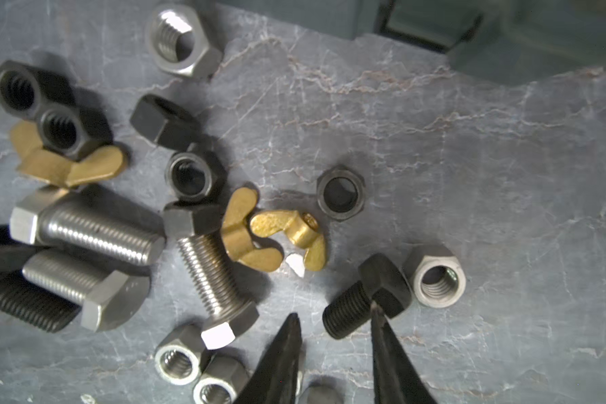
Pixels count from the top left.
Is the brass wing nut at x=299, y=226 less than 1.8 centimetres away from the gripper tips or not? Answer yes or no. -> No.
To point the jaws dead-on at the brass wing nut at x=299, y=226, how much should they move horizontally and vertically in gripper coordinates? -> It's 1.8 centimetres to the left and 3.3 centimetres up.
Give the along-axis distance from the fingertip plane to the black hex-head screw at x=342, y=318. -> About 1.0 centimetres along the axis.
